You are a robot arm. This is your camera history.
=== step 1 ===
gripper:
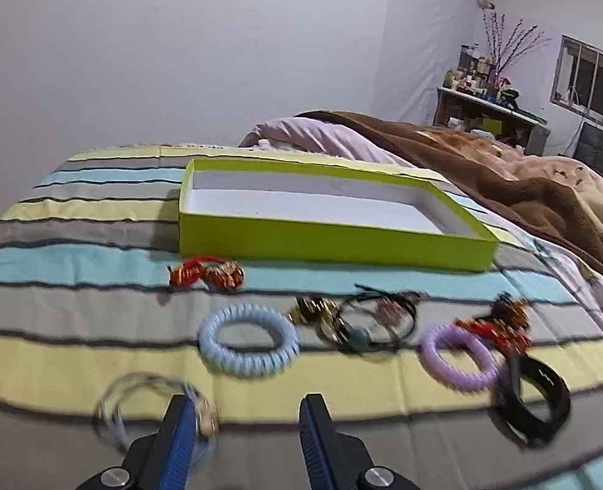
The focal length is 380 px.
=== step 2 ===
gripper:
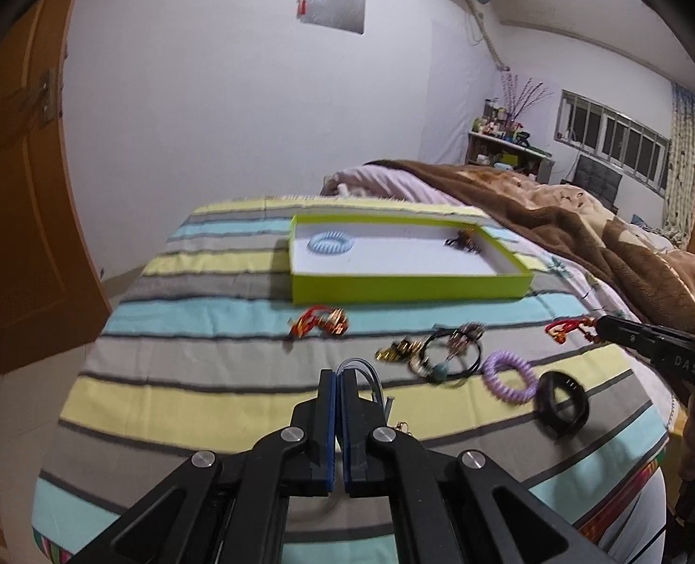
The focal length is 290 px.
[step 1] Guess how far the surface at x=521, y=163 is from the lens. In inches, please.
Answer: 45
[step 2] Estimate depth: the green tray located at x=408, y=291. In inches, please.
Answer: 11
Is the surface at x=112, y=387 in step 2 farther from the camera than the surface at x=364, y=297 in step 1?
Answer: no
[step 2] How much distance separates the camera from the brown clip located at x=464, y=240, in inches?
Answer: 16
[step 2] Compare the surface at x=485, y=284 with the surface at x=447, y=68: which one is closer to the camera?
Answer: surface at x=485, y=284
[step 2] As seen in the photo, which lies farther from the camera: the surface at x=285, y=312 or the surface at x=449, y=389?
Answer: surface at x=285, y=312
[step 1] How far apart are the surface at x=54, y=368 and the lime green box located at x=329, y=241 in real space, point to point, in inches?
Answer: 8
